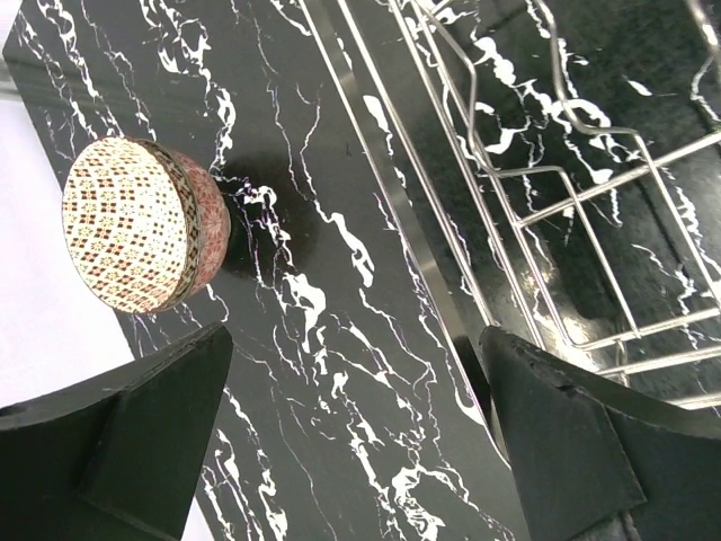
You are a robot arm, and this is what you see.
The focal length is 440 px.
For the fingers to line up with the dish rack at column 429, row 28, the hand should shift 3.7 cm right.
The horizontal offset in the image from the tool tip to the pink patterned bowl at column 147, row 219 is 13.3 cm left.
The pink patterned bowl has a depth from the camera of 27.3 cm.
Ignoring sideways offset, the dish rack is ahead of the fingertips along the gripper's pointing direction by 17.0 cm.
